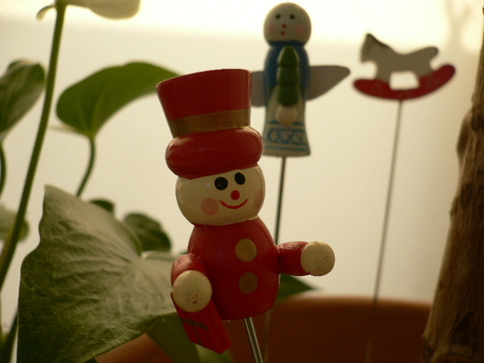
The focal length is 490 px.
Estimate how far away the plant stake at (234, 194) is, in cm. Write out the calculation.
Endpoints: (238, 69), (258, 362)
Physical size ≈ 11.5 cm
Apparent size = √((258 − 238)² + (362 − 69)²) = 294 px
Depth = focal length × physical size ÷ apparent size = 490 × 11.5 ÷ 294 = 19.2 cm
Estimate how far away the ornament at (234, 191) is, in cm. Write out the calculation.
Endpoints: (238, 68), (259, 362)
Physical size ≈ 11.5 cm
Apparent size = √((259 − 238)² + (362 − 68)²) = 295 px
Depth = focal length × physical size ÷ apparent size = 490 × 11.5 ÷ 295 = 19.1 cm
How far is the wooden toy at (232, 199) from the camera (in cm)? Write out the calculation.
Endpoints: (237, 69), (259, 362)
Physical size ≈ 11.5 cm
Apparent size = √((259 − 237)² + (362 − 69)²) = 294 px
Depth = focal length × physical size ÷ apparent size = 490 × 11.5 ÷ 294 = 19.2 cm
